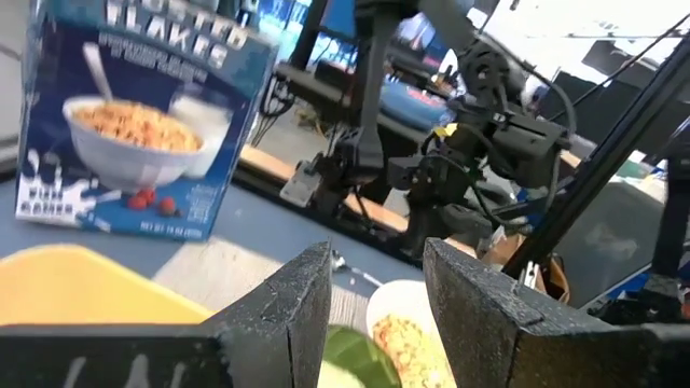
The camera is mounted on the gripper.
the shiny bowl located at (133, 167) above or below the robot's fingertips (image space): above
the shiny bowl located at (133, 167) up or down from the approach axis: down
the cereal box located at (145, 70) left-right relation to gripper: left
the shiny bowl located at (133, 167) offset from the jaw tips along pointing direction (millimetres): 270
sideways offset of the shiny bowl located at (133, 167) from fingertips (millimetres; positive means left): +246
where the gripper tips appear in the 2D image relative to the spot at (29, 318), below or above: above
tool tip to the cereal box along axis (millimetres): 272
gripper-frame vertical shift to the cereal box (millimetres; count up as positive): +57
